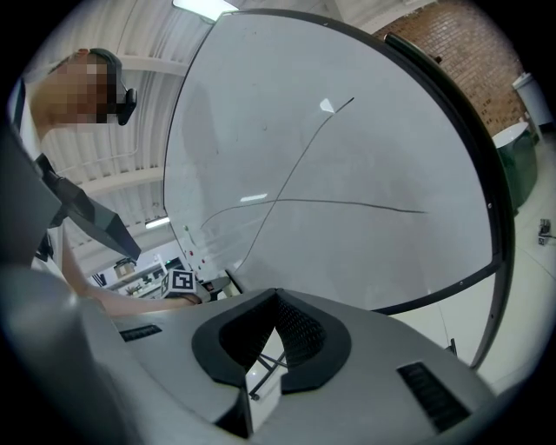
the surface at <291, 176> distance from viewpoint	19.3 centimeters.
the surface at <253, 182> z-depth	24.1 centimeters.
more distant of the surface at <228, 227> / the surface at <372, 229>	The surface at <228, 227>.
the surface at <372, 229> to the surface at <291, 176> dist	13.7 centimeters.
depth at the surface at <235, 209>	29.4 centimeters.
the surface at <175, 242> minus the surface at <261, 138> depth	332.6 centimeters.
